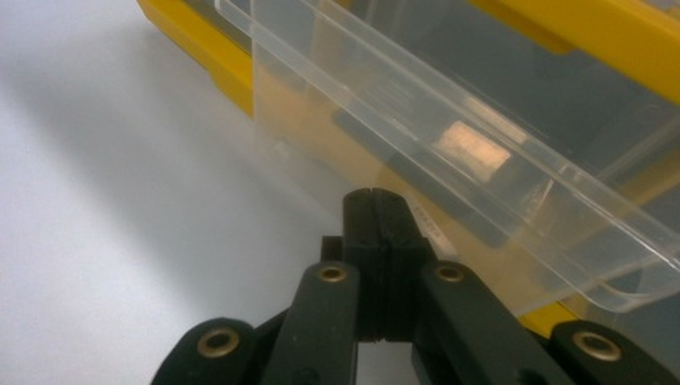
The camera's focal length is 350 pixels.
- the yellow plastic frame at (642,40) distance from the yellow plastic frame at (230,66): 16.5 centimeters
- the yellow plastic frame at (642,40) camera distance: 7.4 centimeters
